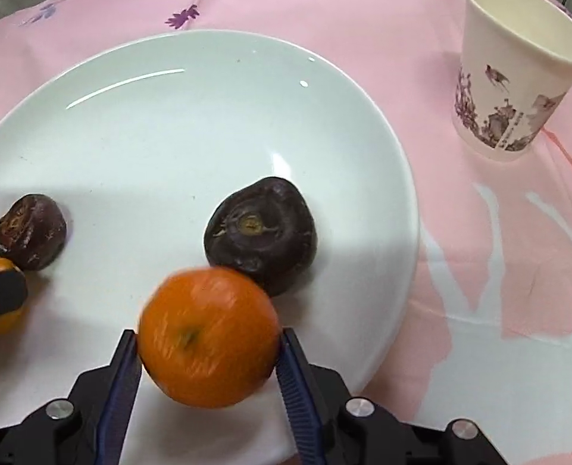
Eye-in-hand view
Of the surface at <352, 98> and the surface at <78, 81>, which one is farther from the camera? the surface at <78, 81>
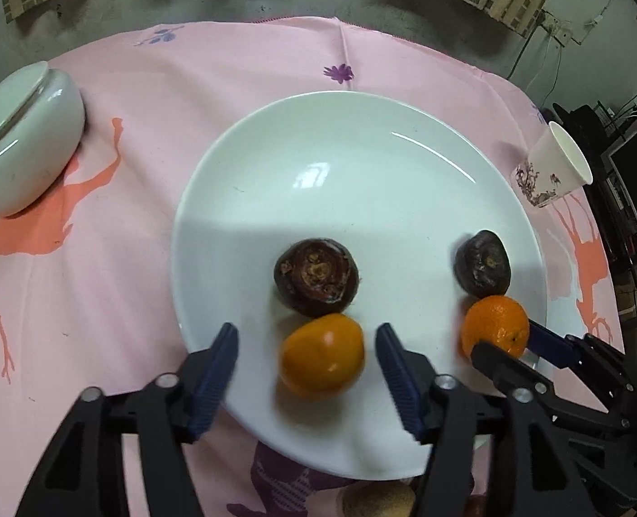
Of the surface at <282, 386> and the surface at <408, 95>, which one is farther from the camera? the surface at <408, 95>
